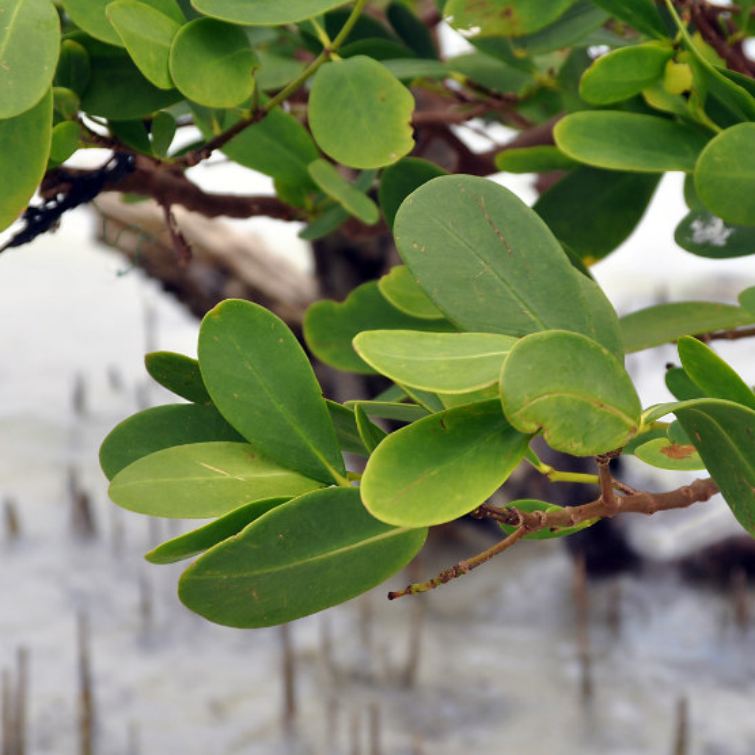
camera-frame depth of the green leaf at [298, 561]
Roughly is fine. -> 0.46 m
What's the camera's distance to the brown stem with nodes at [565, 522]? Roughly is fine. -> 0.47 m
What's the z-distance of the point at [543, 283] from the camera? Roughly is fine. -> 0.47 m
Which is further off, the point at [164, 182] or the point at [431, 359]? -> the point at [164, 182]
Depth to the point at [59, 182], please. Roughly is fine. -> 0.64 m
